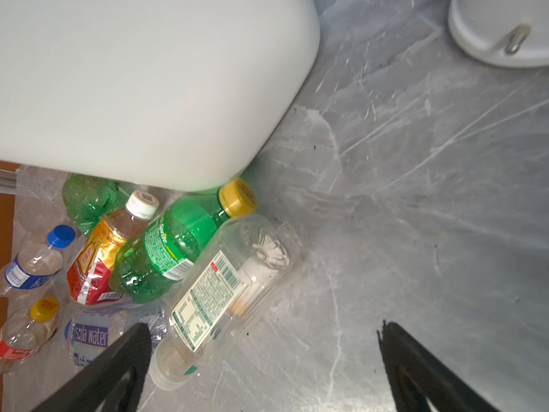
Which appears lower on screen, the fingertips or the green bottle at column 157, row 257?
The fingertips
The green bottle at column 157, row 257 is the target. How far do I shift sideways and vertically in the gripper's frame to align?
Left 8.7 cm, down 3.9 cm
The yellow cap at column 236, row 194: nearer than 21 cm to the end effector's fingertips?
Yes
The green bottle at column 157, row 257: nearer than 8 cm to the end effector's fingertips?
No
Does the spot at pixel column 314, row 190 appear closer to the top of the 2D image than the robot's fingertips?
Yes
